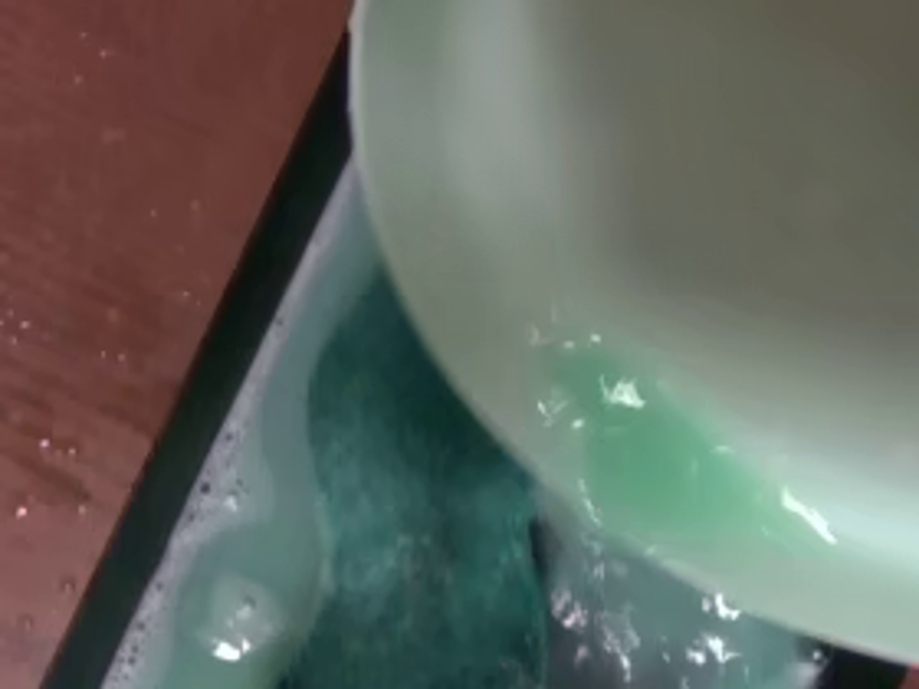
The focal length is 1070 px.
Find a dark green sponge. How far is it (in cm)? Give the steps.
Position in the image: (428, 585)
Edges: (329, 519), (538, 545)
Size in pixels = √((538 − 329)² + (545 − 519)²) = 211 px
True size ≈ 5.5 cm
Depth = focal length × true size ÷ size in pixels = 1070 × 5.5 ÷ 211 = 27.9 cm
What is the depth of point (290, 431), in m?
0.274
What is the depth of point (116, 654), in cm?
26.6
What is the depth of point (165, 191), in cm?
27.8
